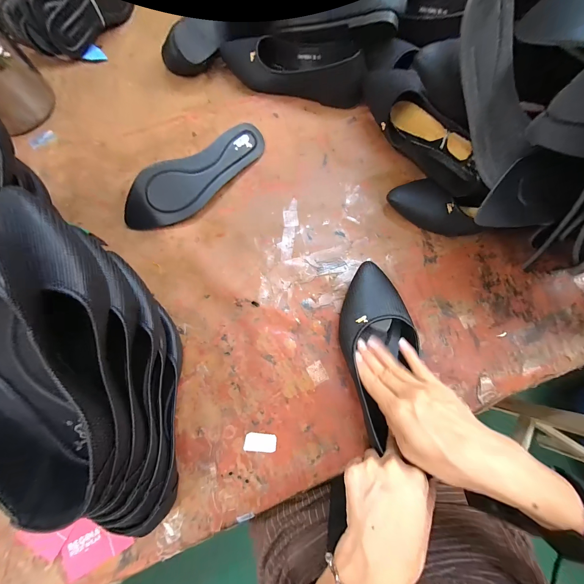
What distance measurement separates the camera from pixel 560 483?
0.694 ft

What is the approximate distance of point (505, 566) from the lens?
0.277 m

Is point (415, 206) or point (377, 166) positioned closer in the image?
point (415, 206)

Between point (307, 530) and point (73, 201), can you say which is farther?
point (73, 201)

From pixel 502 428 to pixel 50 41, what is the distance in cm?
155.8

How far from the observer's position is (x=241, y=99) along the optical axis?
471 millimetres

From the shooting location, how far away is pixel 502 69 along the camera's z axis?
0.921 feet

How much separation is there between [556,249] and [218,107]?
0.597 m

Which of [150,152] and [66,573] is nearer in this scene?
[66,573]

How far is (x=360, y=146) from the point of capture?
44.4 cm

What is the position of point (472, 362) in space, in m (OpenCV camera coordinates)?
(0.249, 0.096, 0.360)

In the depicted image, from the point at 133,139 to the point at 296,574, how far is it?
669mm

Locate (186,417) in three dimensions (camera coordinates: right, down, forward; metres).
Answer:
(-0.137, 0.163, 0.340)

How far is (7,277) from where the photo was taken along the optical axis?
0.166 m

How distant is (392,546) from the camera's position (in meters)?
0.220

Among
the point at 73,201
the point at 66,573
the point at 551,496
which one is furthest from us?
the point at 73,201

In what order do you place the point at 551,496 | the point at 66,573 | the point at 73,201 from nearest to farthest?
the point at 551,496, the point at 66,573, the point at 73,201

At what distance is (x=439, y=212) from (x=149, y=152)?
465 mm

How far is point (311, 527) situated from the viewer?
0.342m

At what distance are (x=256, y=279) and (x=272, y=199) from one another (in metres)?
0.135

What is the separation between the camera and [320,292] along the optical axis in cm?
38.4

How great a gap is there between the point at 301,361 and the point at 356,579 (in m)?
0.204

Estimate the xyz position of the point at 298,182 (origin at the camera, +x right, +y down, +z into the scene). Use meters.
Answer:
(0.011, -0.178, 0.427)
